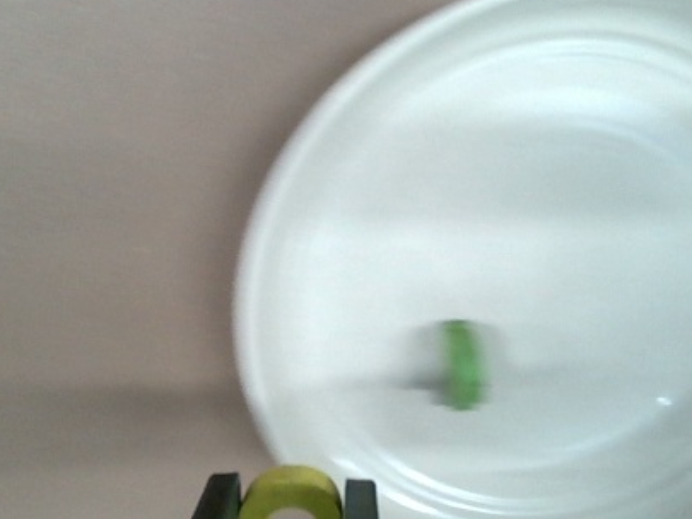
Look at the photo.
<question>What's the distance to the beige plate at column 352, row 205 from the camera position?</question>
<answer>The estimated depth of the beige plate at column 352, row 205 from the camera is 19.9 cm.</answer>
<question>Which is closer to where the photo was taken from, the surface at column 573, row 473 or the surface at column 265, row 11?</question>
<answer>Checking the surface at column 573, row 473 against the surface at column 265, row 11, the one with less depth is the surface at column 265, row 11.</answer>
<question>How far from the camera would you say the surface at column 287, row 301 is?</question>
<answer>The scene depth at the surface at column 287, row 301 is 20.3 cm.</answer>
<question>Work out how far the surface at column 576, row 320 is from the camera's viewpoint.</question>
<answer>The distance from the camera to the surface at column 576, row 320 is 21.5 cm.</answer>
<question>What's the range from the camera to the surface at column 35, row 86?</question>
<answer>The depth of the surface at column 35, row 86 is 19.6 cm.</answer>
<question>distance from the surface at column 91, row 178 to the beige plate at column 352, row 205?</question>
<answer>The distance from the surface at column 91, row 178 to the beige plate at column 352, row 205 is 8.2 cm.</answer>
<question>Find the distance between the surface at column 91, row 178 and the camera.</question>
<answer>The surface at column 91, row 178 has a depth from the camera of 20.5 cm.</answer>
